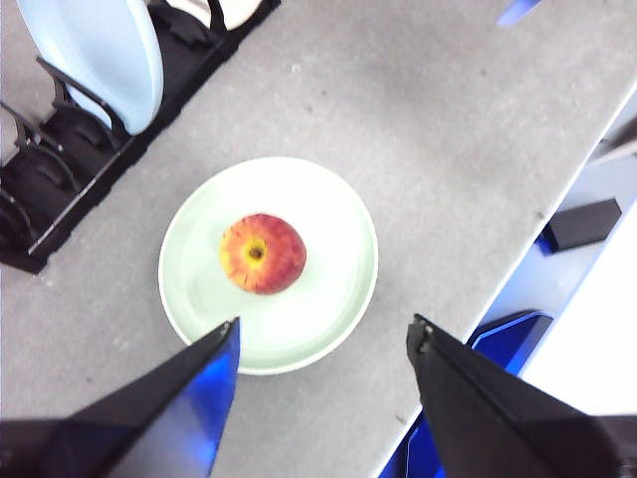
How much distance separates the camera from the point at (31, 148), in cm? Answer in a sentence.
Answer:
It's roughly 48.2 cm from the lens.
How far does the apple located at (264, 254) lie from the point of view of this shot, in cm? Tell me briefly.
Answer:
Roughly 37.7 cm from the viewpoint.
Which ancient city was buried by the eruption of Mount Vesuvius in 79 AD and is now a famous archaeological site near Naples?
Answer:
That city was Pompeii.
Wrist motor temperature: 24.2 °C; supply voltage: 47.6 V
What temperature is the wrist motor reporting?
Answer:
The wrist motor is reporting 24.2 °C.
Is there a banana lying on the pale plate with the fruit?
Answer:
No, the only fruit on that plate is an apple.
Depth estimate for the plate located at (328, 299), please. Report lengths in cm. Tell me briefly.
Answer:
Depth: 41.2 cm.
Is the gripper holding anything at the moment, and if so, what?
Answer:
No, the gripper isn't holding anything.
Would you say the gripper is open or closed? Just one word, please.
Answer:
Open
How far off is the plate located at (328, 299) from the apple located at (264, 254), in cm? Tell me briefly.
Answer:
roughly 7.7 cm
